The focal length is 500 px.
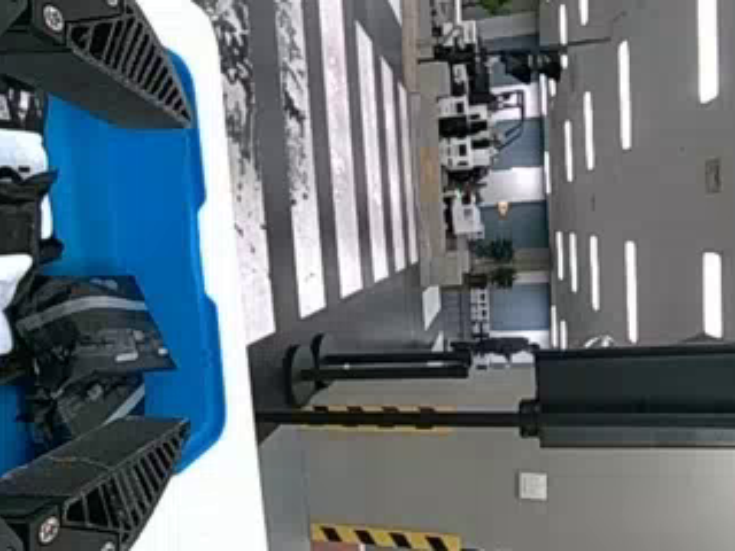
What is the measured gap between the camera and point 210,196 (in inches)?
21.86

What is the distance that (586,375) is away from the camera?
1600mm

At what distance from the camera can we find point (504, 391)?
8.703 ft

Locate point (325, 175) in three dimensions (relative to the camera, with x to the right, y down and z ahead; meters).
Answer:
(-0.272, -0.643, 3.197)

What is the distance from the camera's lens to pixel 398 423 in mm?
1705

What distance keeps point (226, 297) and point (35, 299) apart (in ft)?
0.937

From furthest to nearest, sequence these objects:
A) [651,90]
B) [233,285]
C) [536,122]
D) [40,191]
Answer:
[536,122] → [651,90] → [233,285] → [40,191]

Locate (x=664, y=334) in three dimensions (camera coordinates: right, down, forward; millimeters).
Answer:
(2955, 583, 4866)

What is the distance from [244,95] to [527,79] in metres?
5.076

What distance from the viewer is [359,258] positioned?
12.786ft

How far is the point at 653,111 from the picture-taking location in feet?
16.257

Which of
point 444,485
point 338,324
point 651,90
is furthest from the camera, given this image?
point 651,90

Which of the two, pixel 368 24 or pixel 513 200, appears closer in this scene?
pixel 368 24

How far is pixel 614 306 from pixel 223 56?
630.2cm

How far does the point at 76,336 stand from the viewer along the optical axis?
30.7cm

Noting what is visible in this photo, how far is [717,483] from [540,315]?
817.8cm

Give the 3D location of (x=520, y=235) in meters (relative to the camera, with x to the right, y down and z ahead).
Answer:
(3.095, -0.817, 10.023)

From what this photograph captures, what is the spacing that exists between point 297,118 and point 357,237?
124.3cm

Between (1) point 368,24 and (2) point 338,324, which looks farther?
(1) point 368,24

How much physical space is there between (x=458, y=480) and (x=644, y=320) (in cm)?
408.3

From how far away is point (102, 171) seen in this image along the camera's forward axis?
0.404 m

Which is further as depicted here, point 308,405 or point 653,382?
point 308,405

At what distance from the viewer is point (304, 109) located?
2892 mm
